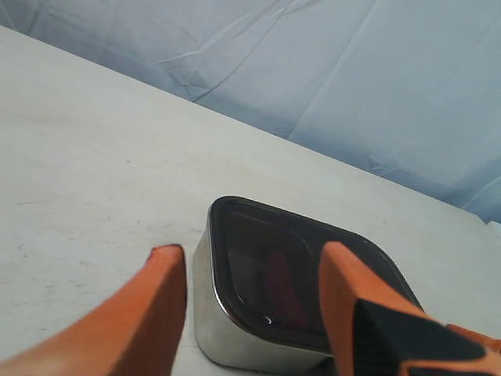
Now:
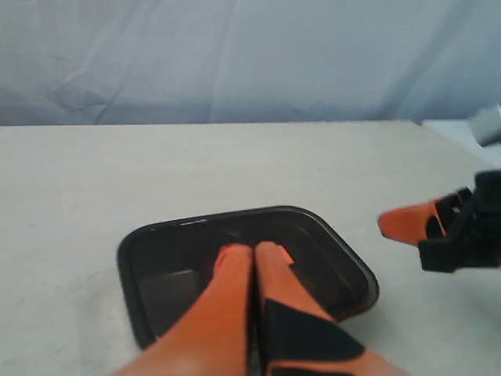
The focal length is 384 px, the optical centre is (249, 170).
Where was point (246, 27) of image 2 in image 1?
[357, 66]
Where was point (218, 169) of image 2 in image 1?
[290, 182]
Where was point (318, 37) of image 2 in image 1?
[418, 99]
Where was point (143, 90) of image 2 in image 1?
[244, 89]
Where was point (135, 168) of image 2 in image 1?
[220, 151]
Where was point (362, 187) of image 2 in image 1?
[422, 253]
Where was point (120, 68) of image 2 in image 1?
[233, 62]
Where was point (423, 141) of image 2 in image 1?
[485, 236]
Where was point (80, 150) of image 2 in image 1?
[177, 117]
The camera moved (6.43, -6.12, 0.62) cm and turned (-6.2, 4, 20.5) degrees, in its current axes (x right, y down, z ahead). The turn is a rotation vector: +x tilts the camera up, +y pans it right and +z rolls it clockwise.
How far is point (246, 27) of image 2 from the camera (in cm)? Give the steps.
Match in image 1: (357, 66)
Lens distortion: small
Without the rotation = (357, 66) rotated by (6.2, -4, -20.5) degrees = (281, -5)
Parallax in x = 281 - 246 = 35 px
Pixels from centre = 281 - 249 = 32 px
Depth = (focal length * move right - pixels from centre * move ahead) / parallax = (384 * 6.43 - 32 * 0.62) / 35 = (2469.12 - 19.84) / 35 = 2449.28 / 35 = 70.0 cm
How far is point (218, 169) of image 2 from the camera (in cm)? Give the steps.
Match in image 1: (290, 182)
Lens distortion: small
Without the rotation = (290, 182) rotated by (6.2, -4, -20.5) degrees = (258, 131)
Parallax in x = 258 - 218 = 40 px
Pixels from centre = 258 - 249 = 9 px
Depth = (focal length * move right - pixels from centre * move ahead) / parallax = (384 * 6.43 - 9 * 0.62) / 40 = (2469.12 - 5.58) / 40 = 2463.54 / 40 = 61.6 cm
